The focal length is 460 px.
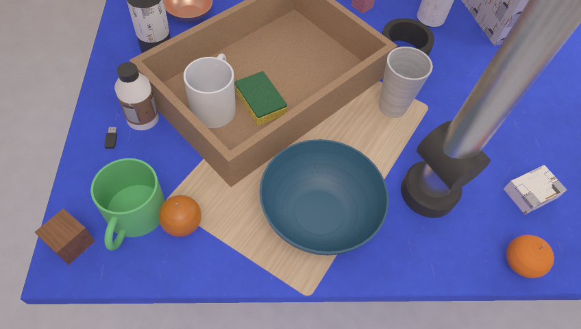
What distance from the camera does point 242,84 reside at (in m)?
0.800

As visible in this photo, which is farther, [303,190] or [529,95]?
[529,95]

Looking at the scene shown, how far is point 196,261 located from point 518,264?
45.6 cm

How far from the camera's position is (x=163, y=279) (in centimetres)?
63.9

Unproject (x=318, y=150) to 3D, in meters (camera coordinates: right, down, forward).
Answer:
(0.043, -0.022, 0.715)

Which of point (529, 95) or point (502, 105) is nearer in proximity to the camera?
point (502, 105)

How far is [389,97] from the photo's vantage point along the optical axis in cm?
78.0

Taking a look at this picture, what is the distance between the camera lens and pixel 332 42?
912 millimetres

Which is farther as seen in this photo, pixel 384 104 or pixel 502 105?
pixel 384 104

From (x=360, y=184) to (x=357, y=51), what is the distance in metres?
0.301

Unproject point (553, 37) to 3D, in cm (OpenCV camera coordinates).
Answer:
(25.2, -12.2, 44.0)

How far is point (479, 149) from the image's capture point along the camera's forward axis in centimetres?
59.7

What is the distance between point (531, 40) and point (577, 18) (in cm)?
4.2

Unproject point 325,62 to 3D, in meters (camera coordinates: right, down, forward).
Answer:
(0.068, -0.197, 0.881)

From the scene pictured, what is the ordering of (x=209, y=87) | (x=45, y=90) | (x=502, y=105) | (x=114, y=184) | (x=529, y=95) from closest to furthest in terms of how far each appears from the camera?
(x=502, y=105) < (x=114, y=184) < (x=209, y=87) < (x=529, y=95) < (x=45, y=90)

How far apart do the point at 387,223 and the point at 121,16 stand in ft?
2.156

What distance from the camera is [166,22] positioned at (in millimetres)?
824

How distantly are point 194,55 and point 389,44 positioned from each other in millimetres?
352

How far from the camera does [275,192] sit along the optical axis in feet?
2.279

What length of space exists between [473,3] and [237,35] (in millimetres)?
510

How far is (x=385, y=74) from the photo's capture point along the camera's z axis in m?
0.761

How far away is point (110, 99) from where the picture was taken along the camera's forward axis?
0.802 metres

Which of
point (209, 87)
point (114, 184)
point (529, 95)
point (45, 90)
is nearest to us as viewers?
point (114, 184)
